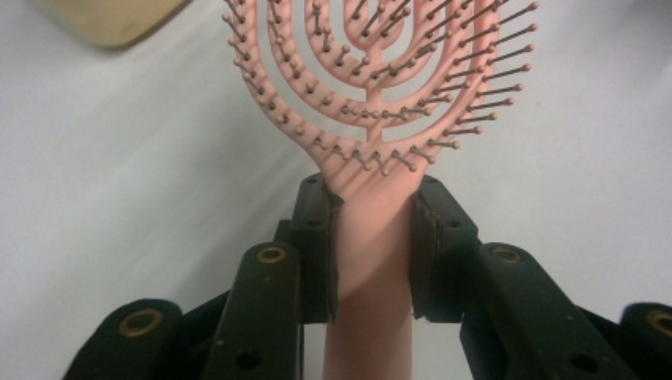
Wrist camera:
[request] Tell me the distance from the camera to the point at (357, 233).
[reply] 9.0 cm
[request] Give the depth of the point at (317, 285) relative to the camera.
[reply] 7.7 cm
[request] Which of the point at (630, 119) or the point at (287, 127) is the shorter distance from the camera?
[reply] the point at (287, 127)
[request] Compute the depth of the point at (95, 73) in camera coordinates.
[reply] 18.4 cm
